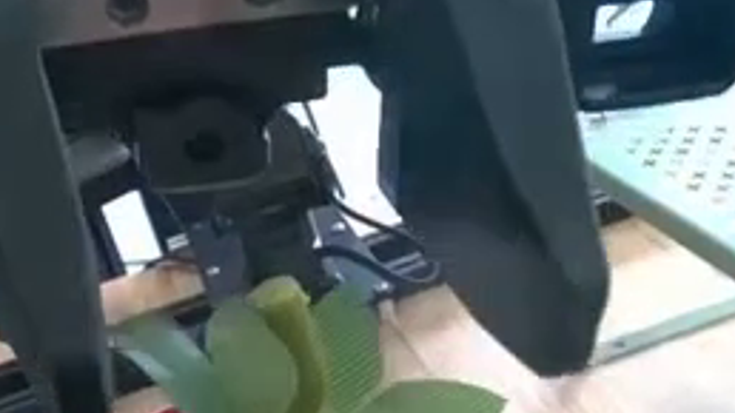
The range from the camera to the spot at pixel (579, 12) is 14.5 cm.
Of the spot at pixel (366, 371) and the spot at pixel (653, 343), the one nearer the lens is the spot at pixel (366, 371).
The spot at pixel (710, 331) is at a depth of 58.8 cm.
Comparing the spot at pixel (685, 383) with the spot at pixel (354, 348), the object at greater depth is the spot at pixel (685, 383).
